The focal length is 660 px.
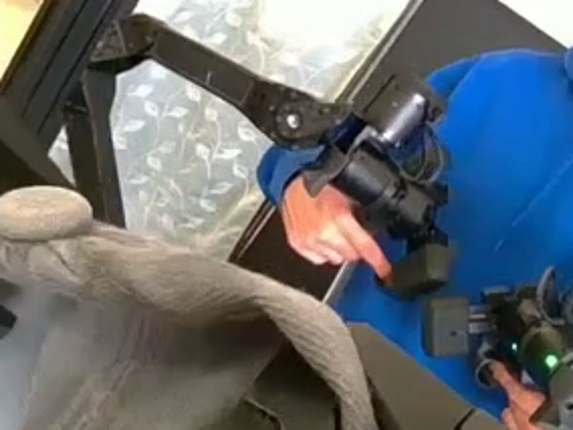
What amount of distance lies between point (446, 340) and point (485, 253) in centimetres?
15.0

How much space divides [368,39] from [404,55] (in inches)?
6.37

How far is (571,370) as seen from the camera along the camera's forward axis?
496 millimetres

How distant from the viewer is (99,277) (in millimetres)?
119

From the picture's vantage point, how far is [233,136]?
2.402 meters

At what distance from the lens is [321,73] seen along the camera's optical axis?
88.86 inches

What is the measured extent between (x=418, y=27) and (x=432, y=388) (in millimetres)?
2179

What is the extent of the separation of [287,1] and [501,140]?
166.1 centimetres

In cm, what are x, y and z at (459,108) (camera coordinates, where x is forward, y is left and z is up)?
(80.2, -21.1, 13.0)

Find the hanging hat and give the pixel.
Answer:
(105, 340)

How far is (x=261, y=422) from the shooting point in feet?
0.226

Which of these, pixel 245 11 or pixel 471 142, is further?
pixel 245 11

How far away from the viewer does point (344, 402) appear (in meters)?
0.079

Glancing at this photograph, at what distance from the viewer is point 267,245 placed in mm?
2309

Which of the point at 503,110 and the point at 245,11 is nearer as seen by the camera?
the point at 503,110

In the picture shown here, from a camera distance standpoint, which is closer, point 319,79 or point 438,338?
point 438,338

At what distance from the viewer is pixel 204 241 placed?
2.453 metres

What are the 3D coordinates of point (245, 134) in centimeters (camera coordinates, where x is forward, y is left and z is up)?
(238.0, 14.9, 29.0)
